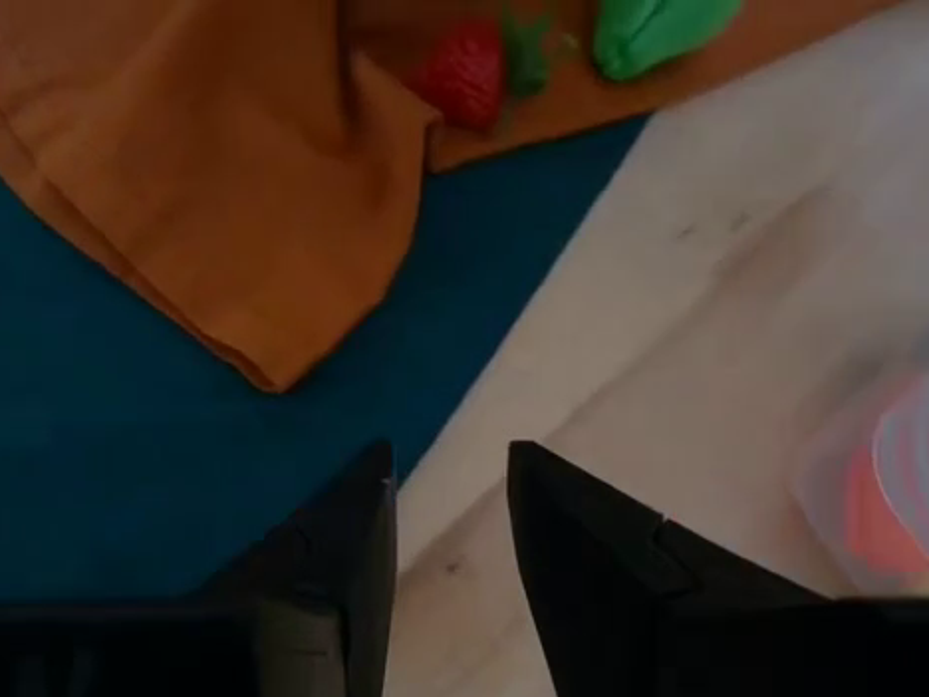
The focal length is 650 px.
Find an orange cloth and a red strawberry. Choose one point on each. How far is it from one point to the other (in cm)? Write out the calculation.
Orange cloth: at (199, 128), depth ≈ 19.7 cm
Red strawberry: at (459, 80), depth ≈ 20.8 cm
Offset across the image ≈ 8.3 cm
Depth offset = 20.8 - 19.7 = 1.1 cm
Total distance = sqrt(offset across the image^2 + depth offset^2) = sqrt(8.3^2 + 1.1^2) = 8.4 cm
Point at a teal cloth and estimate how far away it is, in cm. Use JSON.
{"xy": [18, 449], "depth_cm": 18.0}
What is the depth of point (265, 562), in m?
0.064
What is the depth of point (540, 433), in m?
0.210
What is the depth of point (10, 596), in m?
0.171
